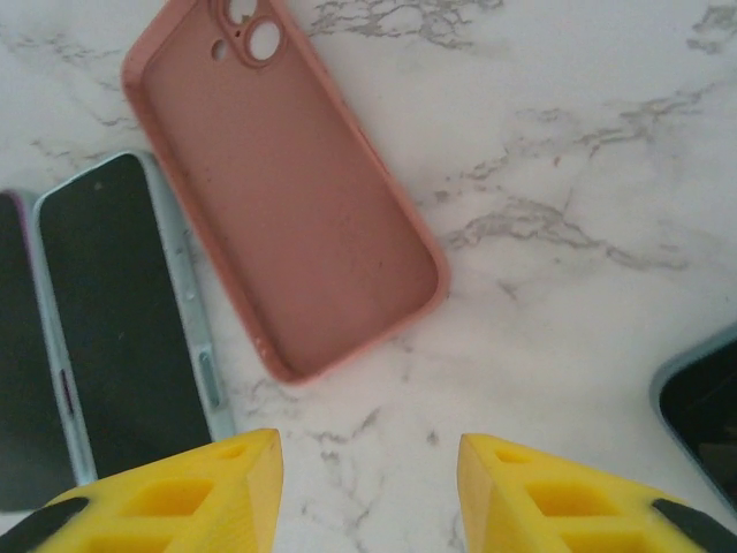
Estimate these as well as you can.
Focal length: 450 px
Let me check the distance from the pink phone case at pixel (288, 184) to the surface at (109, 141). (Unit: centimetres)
9.6 cm

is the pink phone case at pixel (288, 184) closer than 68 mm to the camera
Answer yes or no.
no

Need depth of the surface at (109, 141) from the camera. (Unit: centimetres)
19.8 cm

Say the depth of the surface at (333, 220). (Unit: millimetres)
157 mm

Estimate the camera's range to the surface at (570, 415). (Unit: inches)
5.2 in

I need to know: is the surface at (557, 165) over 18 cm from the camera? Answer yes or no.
no

